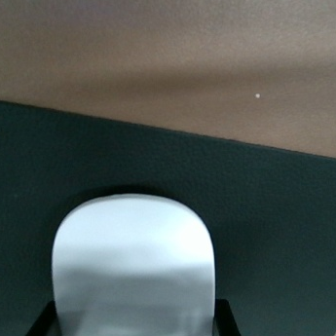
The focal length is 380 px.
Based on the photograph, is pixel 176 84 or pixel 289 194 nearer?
pixel 176 84

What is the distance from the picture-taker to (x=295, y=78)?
0.407 feet

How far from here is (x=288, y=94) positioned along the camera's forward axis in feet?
0.415

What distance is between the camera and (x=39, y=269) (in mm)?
149

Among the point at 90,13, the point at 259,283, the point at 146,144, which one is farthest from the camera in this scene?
the point at 259,283

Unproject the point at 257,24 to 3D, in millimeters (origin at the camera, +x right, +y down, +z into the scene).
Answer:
(27, -43, 114)

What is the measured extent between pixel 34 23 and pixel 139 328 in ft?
0.367

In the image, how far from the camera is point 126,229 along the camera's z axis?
129 mm

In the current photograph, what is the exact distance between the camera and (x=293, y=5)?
11.3cm

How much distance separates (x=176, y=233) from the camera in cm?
13.1

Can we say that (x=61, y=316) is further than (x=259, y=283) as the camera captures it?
No

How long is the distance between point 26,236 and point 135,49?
8.0cm

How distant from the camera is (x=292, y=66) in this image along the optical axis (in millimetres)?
122

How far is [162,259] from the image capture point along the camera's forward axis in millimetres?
133

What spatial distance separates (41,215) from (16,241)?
0.015m

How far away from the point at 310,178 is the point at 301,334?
9.3 centimetres

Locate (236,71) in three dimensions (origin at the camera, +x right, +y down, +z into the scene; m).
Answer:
(0.022, -0.031, 0.120)
